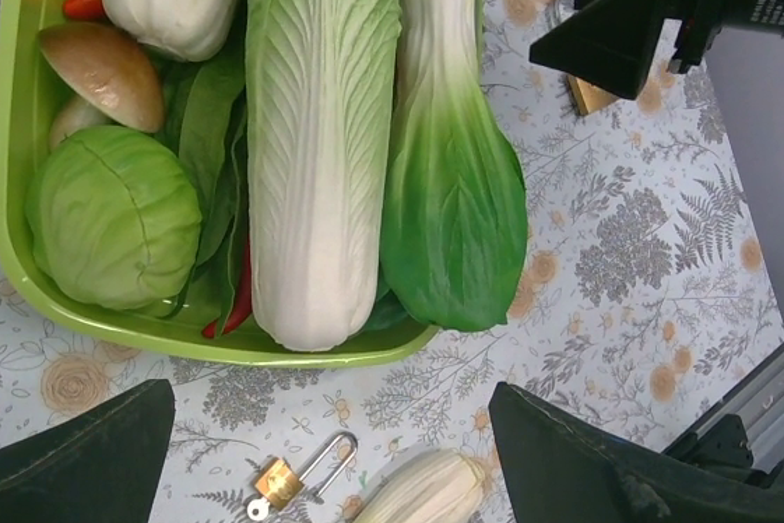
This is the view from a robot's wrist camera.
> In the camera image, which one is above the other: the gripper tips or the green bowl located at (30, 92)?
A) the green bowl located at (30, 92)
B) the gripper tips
A
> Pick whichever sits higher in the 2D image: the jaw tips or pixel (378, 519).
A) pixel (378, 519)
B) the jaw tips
B
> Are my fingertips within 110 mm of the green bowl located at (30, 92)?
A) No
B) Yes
A
